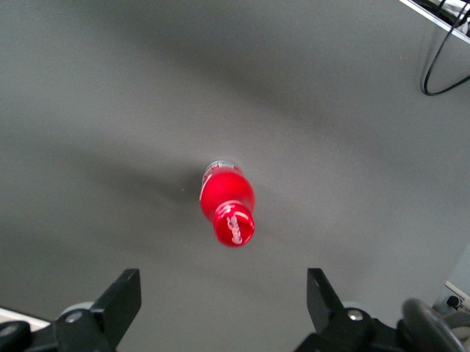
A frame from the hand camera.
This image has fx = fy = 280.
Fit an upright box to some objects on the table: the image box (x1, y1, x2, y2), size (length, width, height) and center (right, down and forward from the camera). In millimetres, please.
- red plastic bottle: [200, 161, 256, 246]; [45, 37, 182]; [-11, 13, 276] mm

